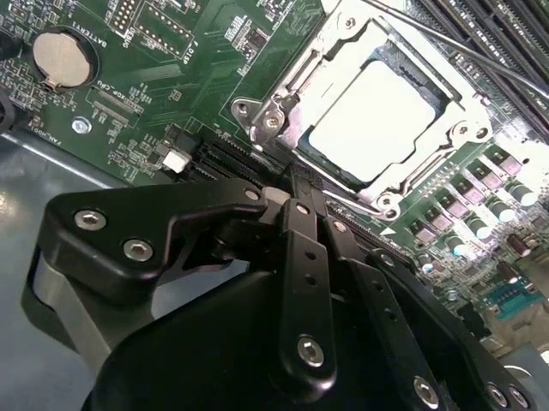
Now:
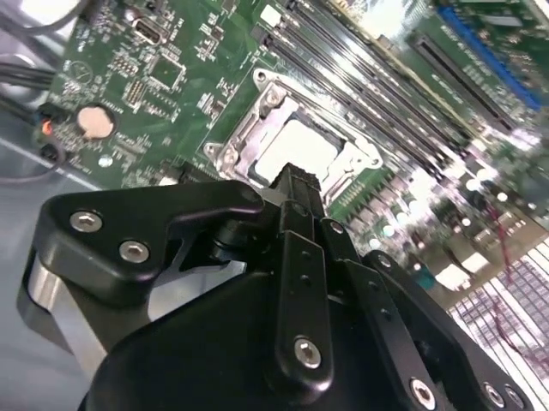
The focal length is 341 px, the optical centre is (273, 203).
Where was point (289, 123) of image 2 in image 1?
[369, 67]
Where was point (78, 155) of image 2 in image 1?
[40, 115]
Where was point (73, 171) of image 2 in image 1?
[31, 140]
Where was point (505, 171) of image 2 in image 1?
out of view
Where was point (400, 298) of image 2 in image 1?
on the gripper
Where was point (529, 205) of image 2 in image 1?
out of view
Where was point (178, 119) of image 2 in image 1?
[194, 59]
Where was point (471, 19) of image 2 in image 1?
out of view
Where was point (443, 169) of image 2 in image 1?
out of view
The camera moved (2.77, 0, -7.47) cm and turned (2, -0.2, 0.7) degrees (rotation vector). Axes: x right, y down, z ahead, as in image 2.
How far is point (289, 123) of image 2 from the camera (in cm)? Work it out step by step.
Match in image 1: (369, 67)
Lens distortion: small
With the camera's turn undone = (369, 67) rotated by (-2, 0.2, -0.7) degrees = (367, 79)
Disparity in x = 367 − 289 = 78 px
Pixels from centre = 367 − 273 = 94 px
Depth = (focal length × move right − pixels from centre × move ahead) / disparity = (341 × 2.77 − 94 × (-7.47)) / 78 = (944.57 − (-702.18)) / 78 = 1646.75 / 78 = 21.1 cm
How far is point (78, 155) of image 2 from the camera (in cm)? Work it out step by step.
Match in image 1: (40, 115)
Lens distortion: small
With the camera's turn undone = (40, 115) rotated by (-2, 0.2, -0.7) degrees = (43, 131)
Disparity in x = 43 − 78 = -35 px
Pixels from centre = 43 − 273 = -230 px
Depth = (focal length × move right − pixels from centre × move ahead) / disparity = (341 × 2.77 − (-230) × (-7.47)) / (-35) = (944.57 − 1718.1) / (-35) = -773.53 / (-35) = 22.1 cm
